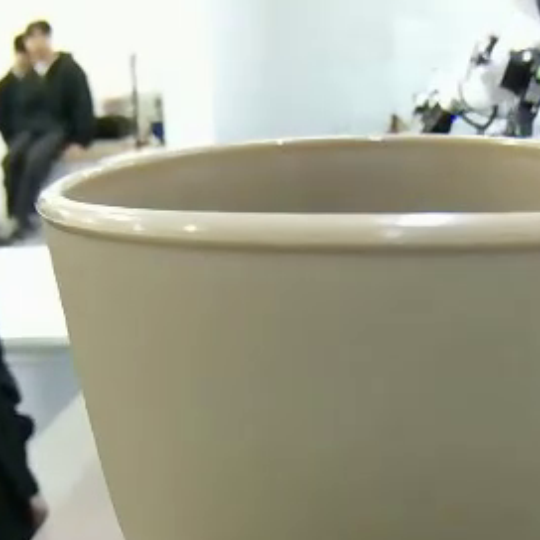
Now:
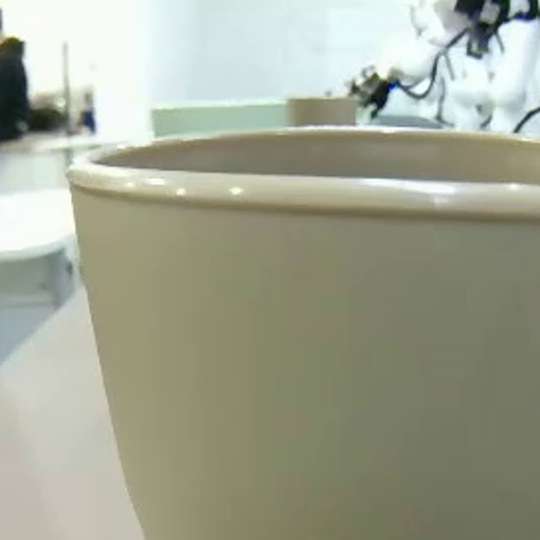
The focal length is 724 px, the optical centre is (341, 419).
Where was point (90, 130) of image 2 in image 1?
[159, 140]
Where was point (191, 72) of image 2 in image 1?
[259, 81]
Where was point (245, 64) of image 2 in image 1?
[313, 73]
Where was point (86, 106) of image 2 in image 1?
[156, 114]
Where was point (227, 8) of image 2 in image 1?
[294, 17]
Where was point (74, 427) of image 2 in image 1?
out of view
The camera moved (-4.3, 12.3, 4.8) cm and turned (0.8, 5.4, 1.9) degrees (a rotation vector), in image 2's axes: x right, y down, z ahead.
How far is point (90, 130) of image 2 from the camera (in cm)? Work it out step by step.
Same point in image 1: (159, 140)
Lens distortion: too large to triangulate
Depth by eye ≈ 363.2 cm
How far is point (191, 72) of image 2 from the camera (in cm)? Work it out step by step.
Same point in image 1: (259, 81)
Lens distortion: too large to triangulate
Depth by eye ≈ 398.6 cm
